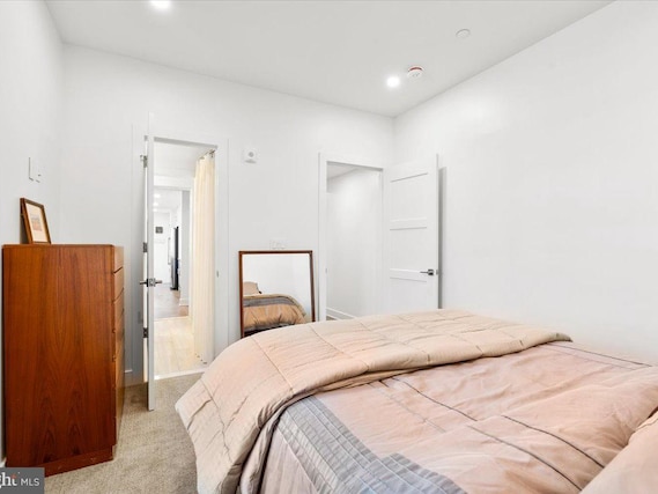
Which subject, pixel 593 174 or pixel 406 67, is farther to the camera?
pixel 406 67

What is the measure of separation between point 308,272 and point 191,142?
163 centimetres

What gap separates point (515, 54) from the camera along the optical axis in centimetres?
273

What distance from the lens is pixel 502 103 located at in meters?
2.84

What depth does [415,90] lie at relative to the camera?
11.1 feet

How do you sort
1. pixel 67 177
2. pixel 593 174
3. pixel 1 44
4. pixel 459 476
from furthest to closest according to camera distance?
pixel 67 177 > pixel 593 174 > pixel 1 44 > pixel 459 476

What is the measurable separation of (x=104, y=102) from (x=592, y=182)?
366 centimetres

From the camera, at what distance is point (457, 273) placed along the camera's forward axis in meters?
3.23

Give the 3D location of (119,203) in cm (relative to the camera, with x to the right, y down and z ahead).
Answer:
(-170, -36, 282)

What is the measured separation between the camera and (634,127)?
2060mm

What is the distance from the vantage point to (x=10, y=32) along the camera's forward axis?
170 centimetres

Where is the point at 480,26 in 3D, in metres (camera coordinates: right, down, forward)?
(1.08, -1.57, 2.42)

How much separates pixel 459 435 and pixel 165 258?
428 inches

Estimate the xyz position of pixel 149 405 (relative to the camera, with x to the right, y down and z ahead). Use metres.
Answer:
(-1.26, 1.12, 2.45)

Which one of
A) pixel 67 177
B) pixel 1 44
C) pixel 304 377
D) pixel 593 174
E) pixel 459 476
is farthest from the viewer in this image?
pixel 67 177

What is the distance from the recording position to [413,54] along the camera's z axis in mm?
2784

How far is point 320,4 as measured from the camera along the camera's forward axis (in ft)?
7.31

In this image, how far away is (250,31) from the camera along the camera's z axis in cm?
253

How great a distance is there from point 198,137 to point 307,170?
1.08 metres

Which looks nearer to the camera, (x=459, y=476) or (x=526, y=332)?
(x=459, y=476)

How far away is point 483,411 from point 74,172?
3138 mm

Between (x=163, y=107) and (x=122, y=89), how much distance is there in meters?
0.32

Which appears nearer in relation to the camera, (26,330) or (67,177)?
(26,330)
